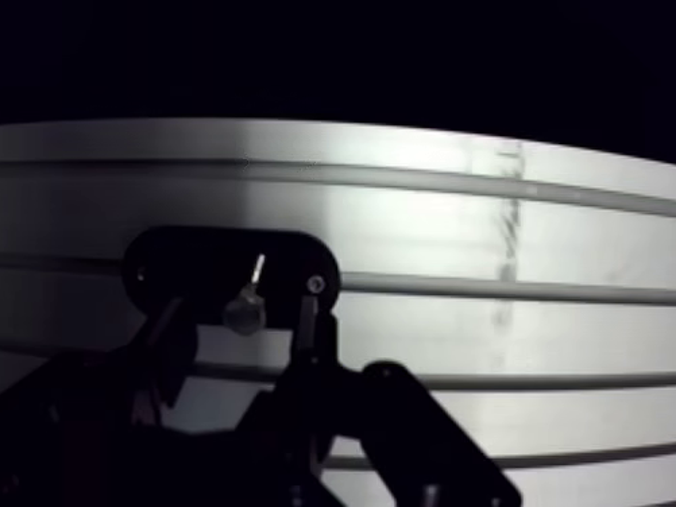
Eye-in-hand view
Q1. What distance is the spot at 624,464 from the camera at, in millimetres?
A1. approximately 265 millimetres

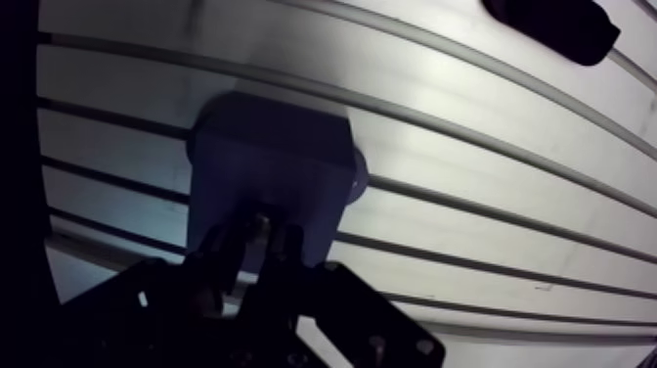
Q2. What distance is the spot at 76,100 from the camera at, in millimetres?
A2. approximately 218 millimetres

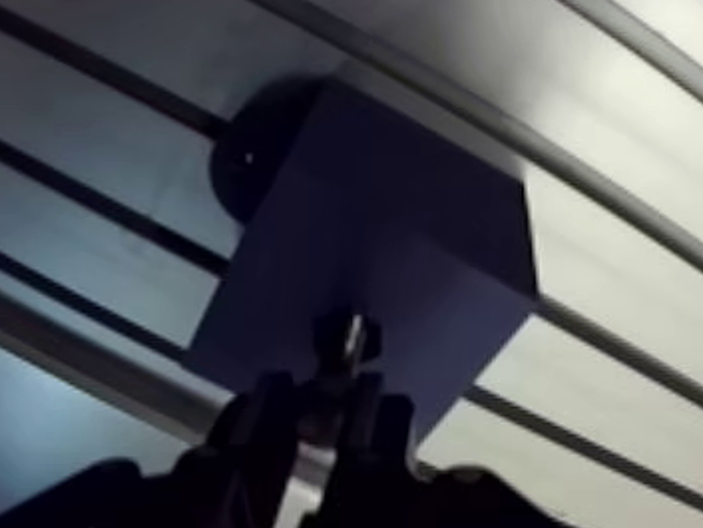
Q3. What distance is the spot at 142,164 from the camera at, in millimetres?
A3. approximately 267 millimetres

